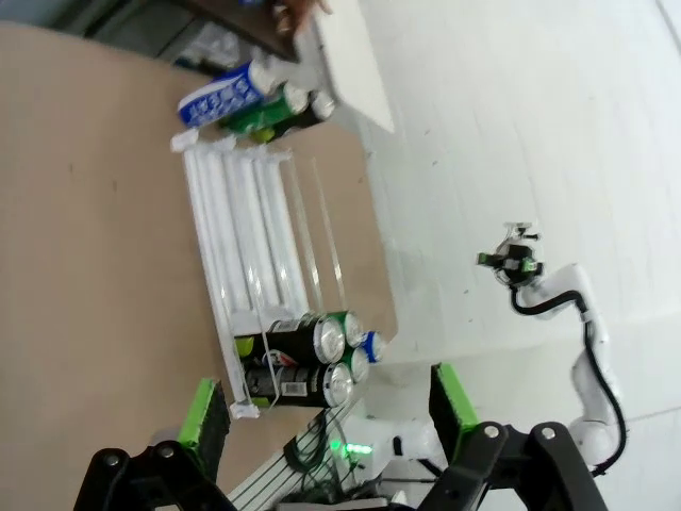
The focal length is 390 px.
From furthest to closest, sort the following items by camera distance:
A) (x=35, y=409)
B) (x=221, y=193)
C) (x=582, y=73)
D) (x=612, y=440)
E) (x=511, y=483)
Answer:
(x=582, y=73), (x=612, y=440), (x=221, y=193), (x=35, y=409), (x=511, y=483)

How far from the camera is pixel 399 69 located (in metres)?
1.913

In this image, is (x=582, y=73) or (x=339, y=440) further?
(x=582, y=73)

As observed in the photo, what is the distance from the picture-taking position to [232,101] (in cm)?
44.0

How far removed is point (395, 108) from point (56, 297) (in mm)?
1961

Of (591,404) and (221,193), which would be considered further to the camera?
(591,404)

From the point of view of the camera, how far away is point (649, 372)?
4.913 feet

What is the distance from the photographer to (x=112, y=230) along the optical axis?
35.6 centimetres

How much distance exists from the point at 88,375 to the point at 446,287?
6.137 feet

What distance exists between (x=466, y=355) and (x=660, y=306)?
1113mm

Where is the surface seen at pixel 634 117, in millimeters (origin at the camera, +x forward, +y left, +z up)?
(1457, -1500, 727)

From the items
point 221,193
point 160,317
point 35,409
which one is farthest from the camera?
point 221,193

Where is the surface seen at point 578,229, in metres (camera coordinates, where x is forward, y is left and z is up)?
(1.671, -1.189, 0.155)

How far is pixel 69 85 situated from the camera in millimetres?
312

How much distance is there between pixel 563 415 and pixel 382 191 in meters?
1.606

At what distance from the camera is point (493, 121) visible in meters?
1.766

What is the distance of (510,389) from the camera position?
1877 mm

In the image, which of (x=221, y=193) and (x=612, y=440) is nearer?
(x=221, y=193)

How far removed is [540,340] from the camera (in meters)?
1.797

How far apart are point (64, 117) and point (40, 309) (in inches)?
7.69

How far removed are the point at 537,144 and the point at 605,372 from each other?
4.360 ft

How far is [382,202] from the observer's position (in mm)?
2078

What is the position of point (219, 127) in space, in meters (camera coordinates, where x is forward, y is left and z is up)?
(0.534, 0.179, 0.198)
